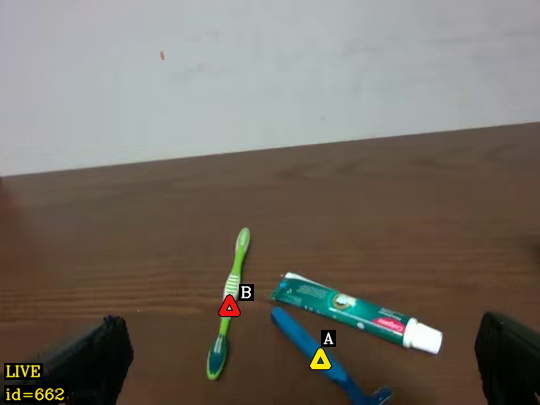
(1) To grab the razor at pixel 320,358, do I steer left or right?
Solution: right
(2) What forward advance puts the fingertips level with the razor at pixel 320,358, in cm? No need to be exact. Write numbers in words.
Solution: eleven centimetres
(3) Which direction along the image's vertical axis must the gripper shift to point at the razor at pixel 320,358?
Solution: down
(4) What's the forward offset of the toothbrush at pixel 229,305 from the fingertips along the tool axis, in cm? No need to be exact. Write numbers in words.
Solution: eighteen centimetres
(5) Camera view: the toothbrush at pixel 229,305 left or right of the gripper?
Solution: left
